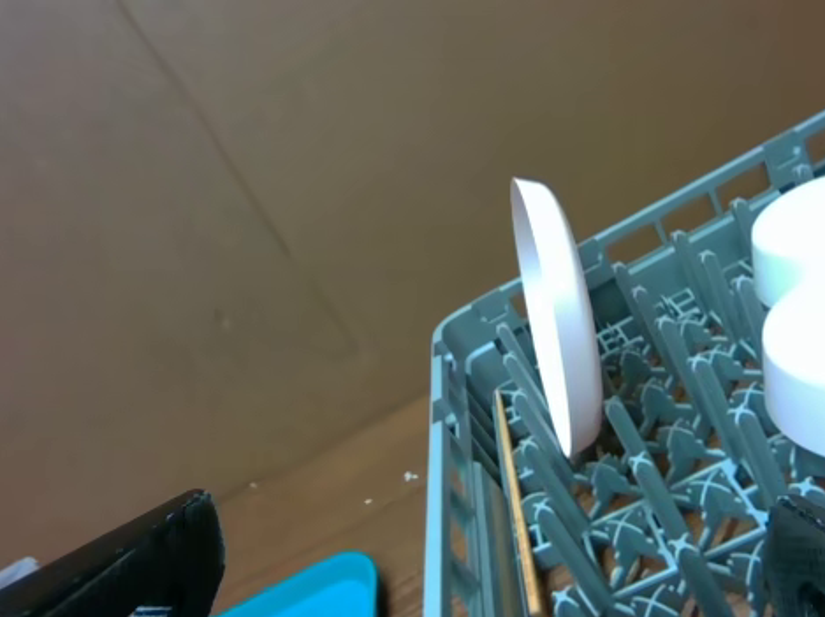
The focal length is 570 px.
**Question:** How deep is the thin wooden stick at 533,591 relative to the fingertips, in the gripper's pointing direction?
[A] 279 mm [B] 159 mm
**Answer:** B

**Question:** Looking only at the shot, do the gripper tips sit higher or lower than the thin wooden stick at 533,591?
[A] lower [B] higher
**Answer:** B

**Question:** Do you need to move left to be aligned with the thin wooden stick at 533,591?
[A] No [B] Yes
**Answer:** A

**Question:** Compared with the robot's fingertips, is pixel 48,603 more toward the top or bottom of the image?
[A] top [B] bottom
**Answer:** B

